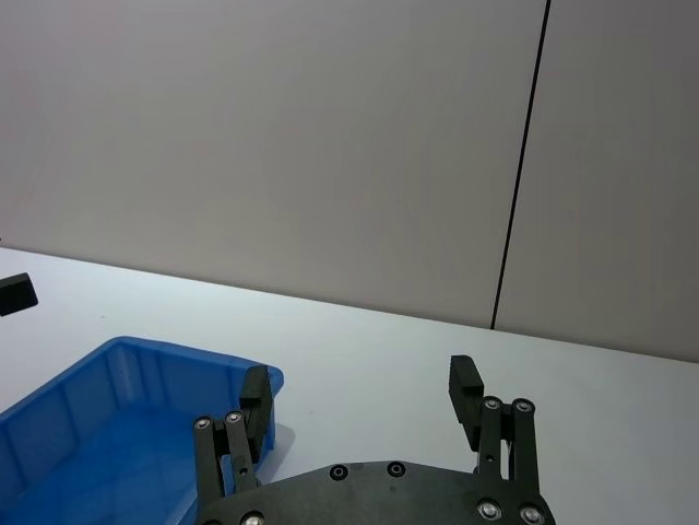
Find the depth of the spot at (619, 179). ~0.457 meters.
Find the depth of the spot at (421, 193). ~0.531 meters.
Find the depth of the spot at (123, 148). ~0.615 meters.
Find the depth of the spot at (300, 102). ~0.533 meters.
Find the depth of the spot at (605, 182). ~0.462 meters.
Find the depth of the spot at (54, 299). ~0.599 meters.
